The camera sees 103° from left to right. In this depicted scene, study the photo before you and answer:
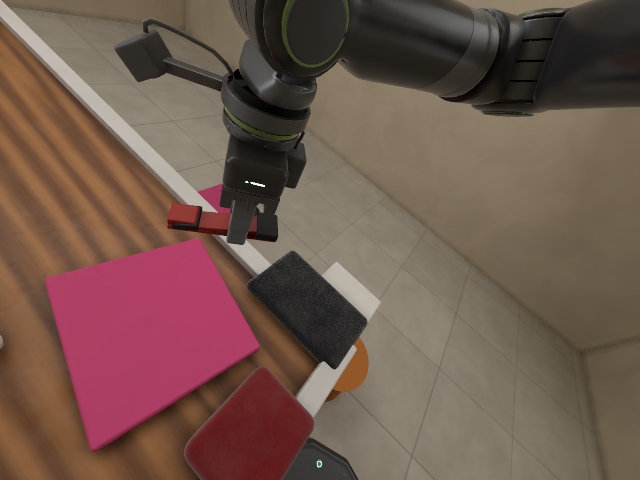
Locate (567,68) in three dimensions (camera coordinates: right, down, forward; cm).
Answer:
(21.2, -14.7, 21.9)

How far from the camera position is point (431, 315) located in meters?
1.742

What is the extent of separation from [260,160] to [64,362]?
450mm

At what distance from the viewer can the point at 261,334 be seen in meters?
0.513

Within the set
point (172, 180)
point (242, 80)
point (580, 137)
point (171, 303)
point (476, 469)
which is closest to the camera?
point (242, 80)

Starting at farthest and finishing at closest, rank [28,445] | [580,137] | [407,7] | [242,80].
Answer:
[580,137] → [28,445] → [242,80] → [407,7]

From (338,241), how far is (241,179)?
1.653m

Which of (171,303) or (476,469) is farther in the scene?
(476,469)

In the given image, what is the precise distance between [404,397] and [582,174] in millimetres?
1802

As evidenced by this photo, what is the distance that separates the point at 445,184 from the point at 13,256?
2389 millimetres

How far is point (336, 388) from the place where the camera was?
3.258 ft

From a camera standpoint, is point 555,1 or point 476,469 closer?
point 476,469

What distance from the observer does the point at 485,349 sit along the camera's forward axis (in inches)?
68.65

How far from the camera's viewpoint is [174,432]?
0.378 m

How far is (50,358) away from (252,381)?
0.964ft

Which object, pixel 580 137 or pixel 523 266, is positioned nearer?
pixel 580 137

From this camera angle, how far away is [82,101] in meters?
0.691

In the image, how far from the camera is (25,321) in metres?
0.389

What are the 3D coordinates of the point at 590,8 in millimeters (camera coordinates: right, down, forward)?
(219, -188, 207)

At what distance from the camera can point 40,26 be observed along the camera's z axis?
2.015 metres

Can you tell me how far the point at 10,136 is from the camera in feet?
1.850

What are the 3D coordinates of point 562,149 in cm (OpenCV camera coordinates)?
(157.3, -58.7, 165.8)

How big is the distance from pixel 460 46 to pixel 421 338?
5.447 feet
